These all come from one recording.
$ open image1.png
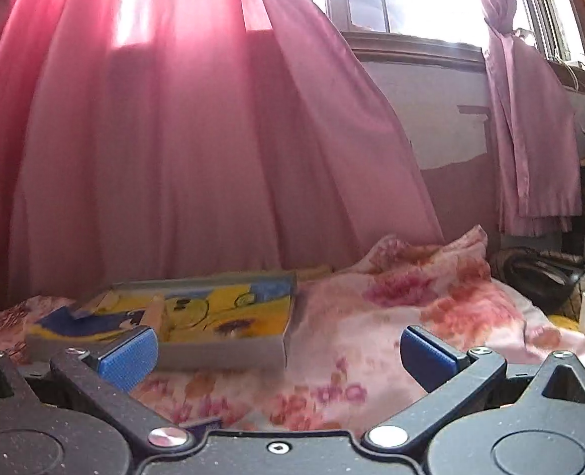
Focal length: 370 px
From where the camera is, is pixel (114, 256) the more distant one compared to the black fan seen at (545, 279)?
yes
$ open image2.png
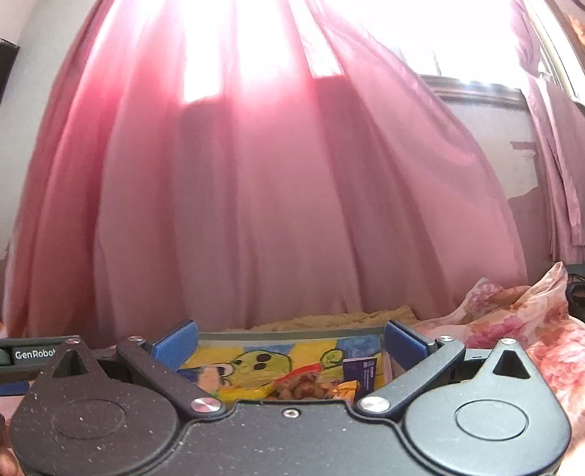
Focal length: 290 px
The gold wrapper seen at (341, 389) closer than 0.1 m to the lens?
no
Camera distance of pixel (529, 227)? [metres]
0.528
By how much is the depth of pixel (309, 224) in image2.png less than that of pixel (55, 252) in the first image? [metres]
0.117
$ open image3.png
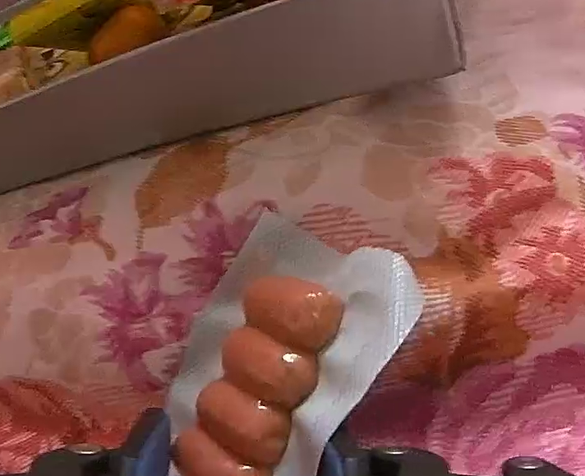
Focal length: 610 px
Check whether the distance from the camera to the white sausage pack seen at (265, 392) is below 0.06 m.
no
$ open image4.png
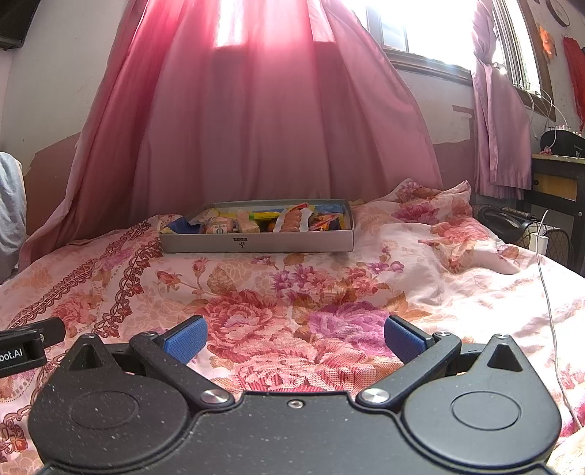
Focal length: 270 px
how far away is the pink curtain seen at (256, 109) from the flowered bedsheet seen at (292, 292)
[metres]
0.550
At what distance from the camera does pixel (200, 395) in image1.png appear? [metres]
0.358
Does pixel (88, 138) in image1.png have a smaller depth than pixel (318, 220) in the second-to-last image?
no
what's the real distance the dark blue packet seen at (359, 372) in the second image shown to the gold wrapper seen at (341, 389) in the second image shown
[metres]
0.062
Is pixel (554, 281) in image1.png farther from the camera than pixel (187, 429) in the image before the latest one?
yes
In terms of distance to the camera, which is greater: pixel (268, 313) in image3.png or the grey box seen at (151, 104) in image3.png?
grey box seen at (151, 104) in image3.png
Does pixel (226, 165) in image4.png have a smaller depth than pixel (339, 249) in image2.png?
no
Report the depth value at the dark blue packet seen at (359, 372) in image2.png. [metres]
0.314
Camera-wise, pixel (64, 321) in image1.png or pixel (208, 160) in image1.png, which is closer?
pixel (64, 321) in image1.png
